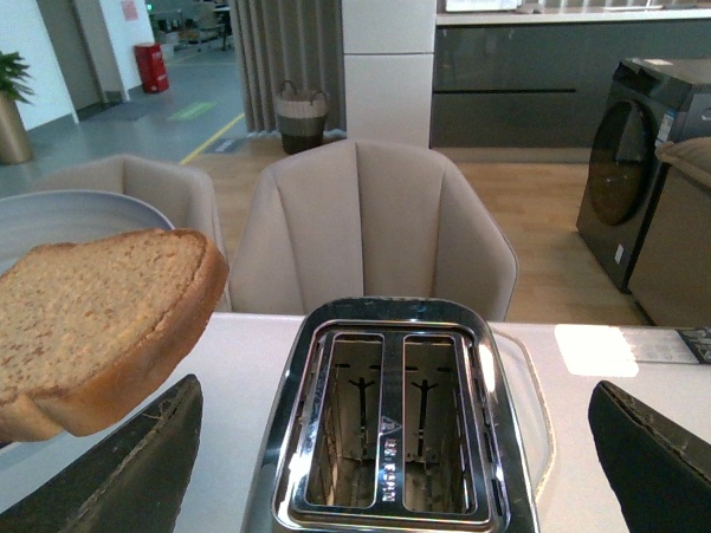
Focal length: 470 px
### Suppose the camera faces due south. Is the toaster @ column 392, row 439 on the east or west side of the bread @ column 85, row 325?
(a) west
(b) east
a

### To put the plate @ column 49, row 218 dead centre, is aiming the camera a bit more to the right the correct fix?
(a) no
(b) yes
a

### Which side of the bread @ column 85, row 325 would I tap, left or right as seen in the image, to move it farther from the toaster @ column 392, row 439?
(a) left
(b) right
b

